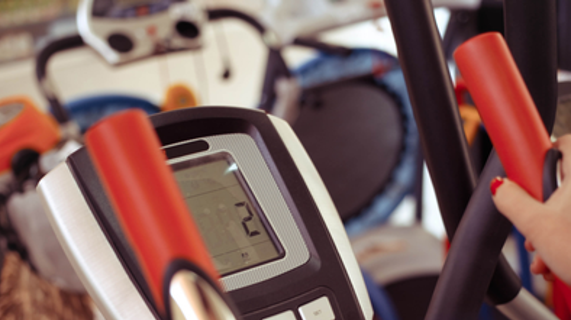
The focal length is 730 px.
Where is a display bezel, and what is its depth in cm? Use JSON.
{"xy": [260, 199], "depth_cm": 54.2}
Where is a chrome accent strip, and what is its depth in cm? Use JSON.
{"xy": [110, 283], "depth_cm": 48.0}
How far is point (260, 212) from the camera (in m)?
0.542
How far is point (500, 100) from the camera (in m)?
0.434
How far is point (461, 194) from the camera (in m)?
0.538
